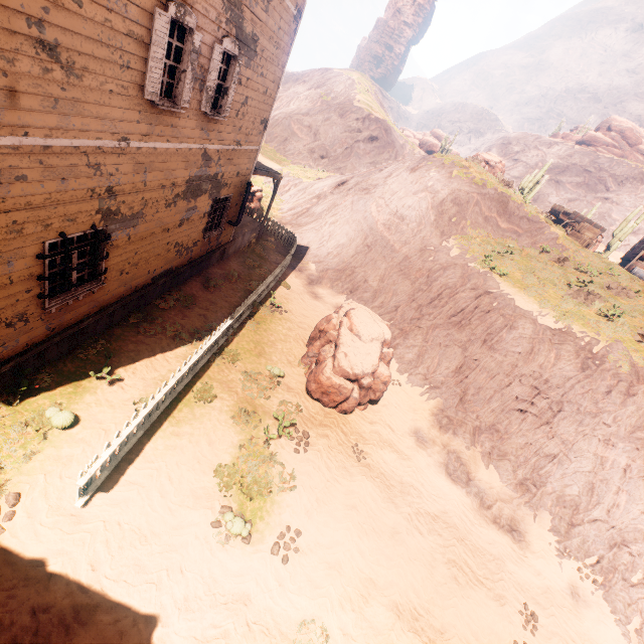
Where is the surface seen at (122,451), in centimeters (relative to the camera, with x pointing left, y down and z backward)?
(405, 262, -654)

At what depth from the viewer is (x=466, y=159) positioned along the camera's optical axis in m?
21.9

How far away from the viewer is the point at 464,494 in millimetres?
9867

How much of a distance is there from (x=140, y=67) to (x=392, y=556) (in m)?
11.1

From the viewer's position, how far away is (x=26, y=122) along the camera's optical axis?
4.43m

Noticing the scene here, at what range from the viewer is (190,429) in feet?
25.0

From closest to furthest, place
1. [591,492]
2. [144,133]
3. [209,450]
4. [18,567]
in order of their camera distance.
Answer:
[18,567] → [144,133] → [209,450] → [591,492]

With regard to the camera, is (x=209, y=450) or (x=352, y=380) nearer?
(x=209, y=450)

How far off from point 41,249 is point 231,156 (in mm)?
6701

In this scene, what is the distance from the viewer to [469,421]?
12023 millimetres

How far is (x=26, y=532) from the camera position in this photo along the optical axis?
514 cm

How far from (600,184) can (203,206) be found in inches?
2260

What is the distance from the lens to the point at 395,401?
12016mm

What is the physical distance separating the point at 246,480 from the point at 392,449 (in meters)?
4.82

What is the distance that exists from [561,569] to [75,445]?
502 inches

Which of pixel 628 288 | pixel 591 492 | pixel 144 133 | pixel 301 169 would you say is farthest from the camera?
pixel 301 169

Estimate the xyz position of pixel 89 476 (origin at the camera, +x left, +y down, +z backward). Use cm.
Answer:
(386, 256, -533)

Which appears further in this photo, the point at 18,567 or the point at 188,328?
the point at 188,328

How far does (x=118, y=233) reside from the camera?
727 centimetres

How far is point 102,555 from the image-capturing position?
5305 mm

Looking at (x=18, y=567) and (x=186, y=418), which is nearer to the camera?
(x=18, y=567)

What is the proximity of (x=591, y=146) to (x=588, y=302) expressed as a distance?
55.9 metres

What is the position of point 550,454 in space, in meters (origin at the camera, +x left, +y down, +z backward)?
(-7.65, 4.42, -10.77)
